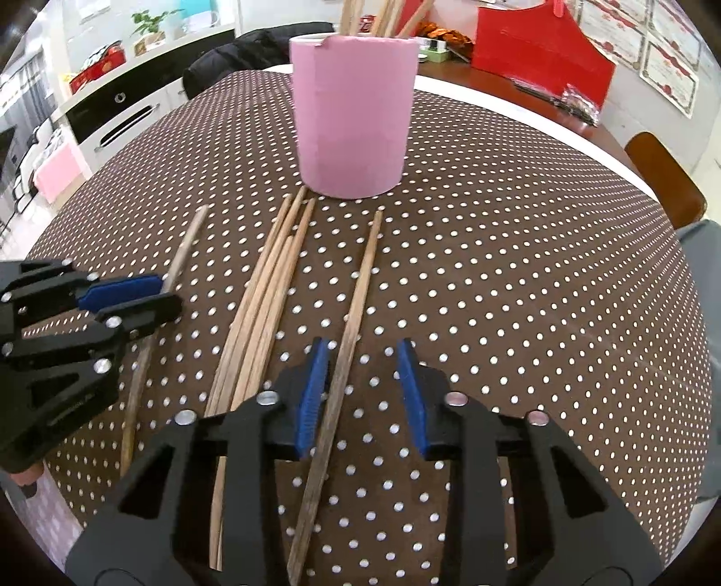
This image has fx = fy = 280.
Question: How much farther away does the point at (589, 240) sit than the point at (369, 456)?
Answer: Roughly 7.7 centimeters.

Question: Depth to the pink cup near (353, 103), please.
Answer: Roughly 13.1 centimeters.

Question: Is there a darker chopstick in this image?
Answer: Yes.

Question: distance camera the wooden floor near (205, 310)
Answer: I can't spot any wooden floor.

